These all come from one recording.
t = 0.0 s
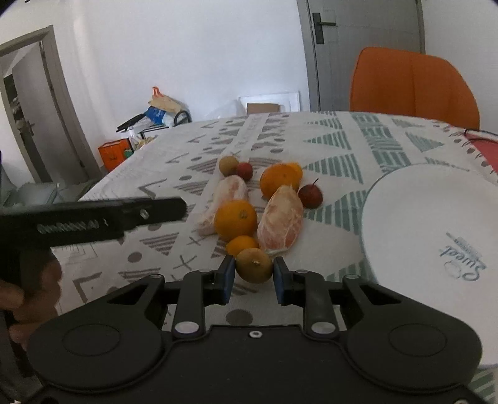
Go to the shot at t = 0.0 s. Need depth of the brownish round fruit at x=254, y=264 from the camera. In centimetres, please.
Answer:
12.3 centimetres.
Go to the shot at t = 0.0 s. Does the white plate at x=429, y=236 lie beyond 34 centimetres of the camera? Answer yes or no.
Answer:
No.
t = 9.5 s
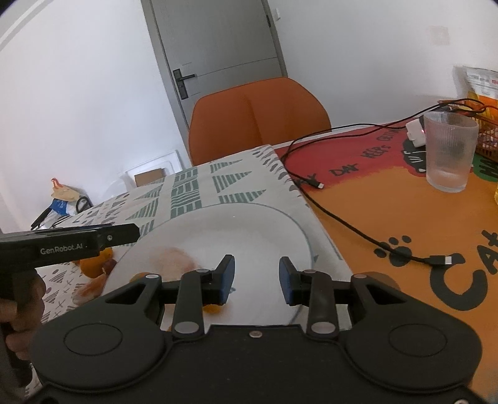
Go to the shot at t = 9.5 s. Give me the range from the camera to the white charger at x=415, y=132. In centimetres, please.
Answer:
36.2 centimetres.
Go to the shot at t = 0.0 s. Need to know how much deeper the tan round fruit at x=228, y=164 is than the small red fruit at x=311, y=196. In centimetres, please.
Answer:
7.8 centimetres.
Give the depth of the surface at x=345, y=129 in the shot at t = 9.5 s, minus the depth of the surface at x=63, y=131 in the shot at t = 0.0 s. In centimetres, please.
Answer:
-138.5 centimetres.
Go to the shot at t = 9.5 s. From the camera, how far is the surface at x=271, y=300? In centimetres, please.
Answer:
17.3 centimetres.
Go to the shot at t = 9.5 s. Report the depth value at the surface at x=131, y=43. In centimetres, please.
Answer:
120.5 centimetres.
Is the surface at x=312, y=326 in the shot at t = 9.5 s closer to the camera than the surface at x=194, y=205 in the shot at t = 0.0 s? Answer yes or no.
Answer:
Yes.
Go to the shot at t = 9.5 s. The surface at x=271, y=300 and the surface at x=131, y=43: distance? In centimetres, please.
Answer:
186.9 centimetres.
